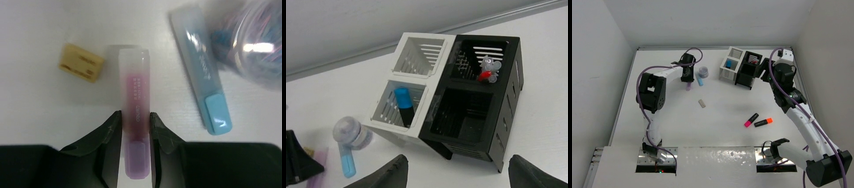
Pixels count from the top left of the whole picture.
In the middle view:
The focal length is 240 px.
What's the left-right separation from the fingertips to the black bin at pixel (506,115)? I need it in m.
right: 0.074 m
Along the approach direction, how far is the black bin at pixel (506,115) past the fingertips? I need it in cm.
17.1 cm
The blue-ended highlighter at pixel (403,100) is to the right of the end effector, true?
no
